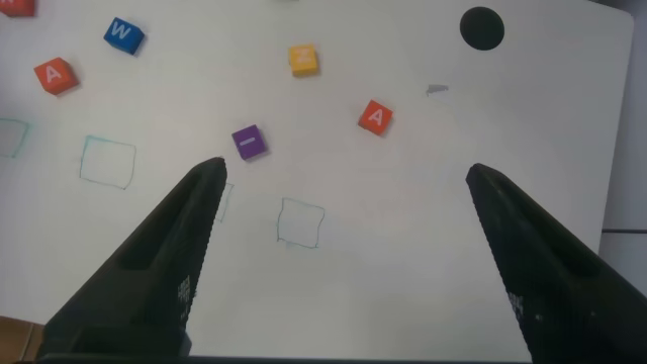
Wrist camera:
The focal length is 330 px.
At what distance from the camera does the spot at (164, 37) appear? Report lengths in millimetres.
387 mm
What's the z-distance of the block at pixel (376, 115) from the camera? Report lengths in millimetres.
382 mm
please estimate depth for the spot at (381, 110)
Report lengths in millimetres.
382 mm
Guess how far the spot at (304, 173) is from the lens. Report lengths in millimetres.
384 mm
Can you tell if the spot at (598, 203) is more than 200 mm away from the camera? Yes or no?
Yes
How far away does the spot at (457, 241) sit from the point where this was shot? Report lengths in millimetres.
389 mm
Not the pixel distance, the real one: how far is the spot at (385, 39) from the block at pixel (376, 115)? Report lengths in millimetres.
105 mm
